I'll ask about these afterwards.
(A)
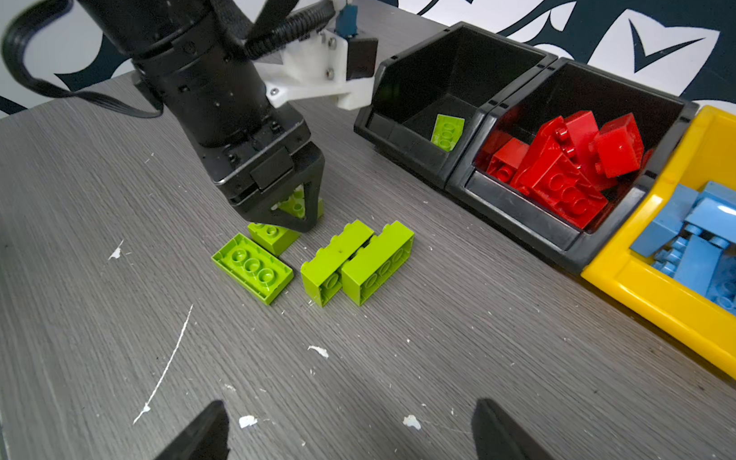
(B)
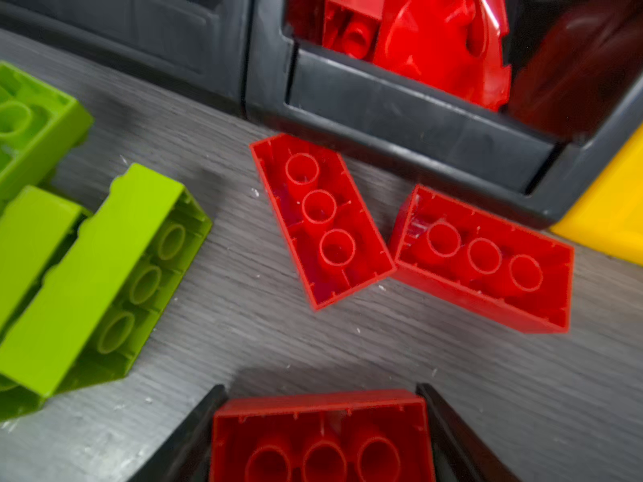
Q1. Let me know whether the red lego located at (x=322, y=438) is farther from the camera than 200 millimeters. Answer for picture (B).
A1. no

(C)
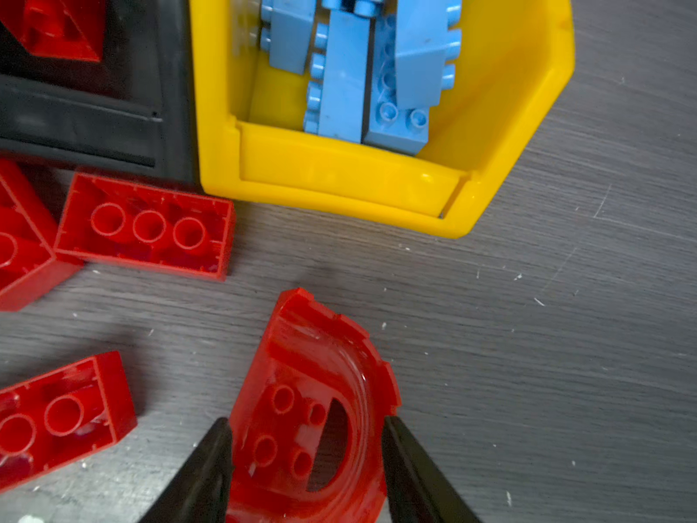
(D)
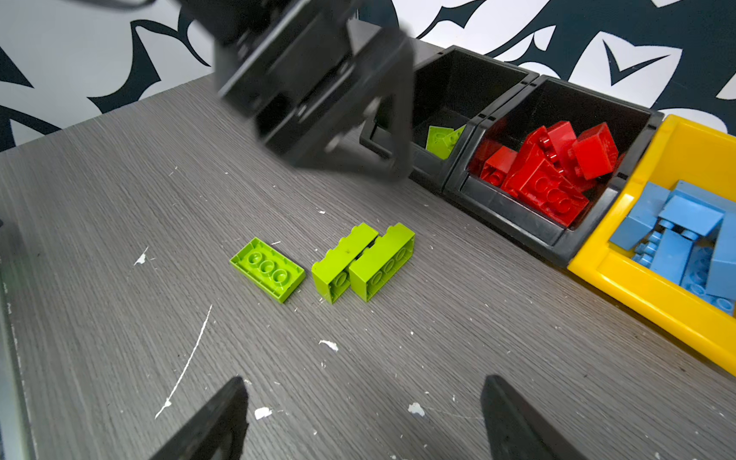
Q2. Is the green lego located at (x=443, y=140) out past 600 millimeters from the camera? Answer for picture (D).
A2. no

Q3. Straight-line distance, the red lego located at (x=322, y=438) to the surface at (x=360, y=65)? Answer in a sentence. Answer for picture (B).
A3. It comes to 111 millimeters.

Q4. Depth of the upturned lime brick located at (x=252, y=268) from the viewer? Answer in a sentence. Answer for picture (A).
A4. It's about 249 millimeters away.

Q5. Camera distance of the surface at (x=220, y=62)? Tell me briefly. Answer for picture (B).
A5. Somewhere near 97 millimeters.

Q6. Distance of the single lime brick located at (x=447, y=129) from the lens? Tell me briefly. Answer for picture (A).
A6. Close to 359 millimeters.

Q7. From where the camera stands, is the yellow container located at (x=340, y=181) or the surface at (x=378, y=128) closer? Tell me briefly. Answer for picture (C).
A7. the yellow container located at (x=340, y=181)

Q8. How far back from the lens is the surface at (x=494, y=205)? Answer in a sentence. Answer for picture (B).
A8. Its depth is about 100 millimeters.

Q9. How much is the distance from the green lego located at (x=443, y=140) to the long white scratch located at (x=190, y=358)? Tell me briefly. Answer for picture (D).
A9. Approximately 301 millimeters.

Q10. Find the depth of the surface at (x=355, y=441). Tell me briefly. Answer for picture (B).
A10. Looks like 82 millimeters.

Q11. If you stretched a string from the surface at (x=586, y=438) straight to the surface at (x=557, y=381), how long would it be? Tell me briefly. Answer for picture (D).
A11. 32 millimeters

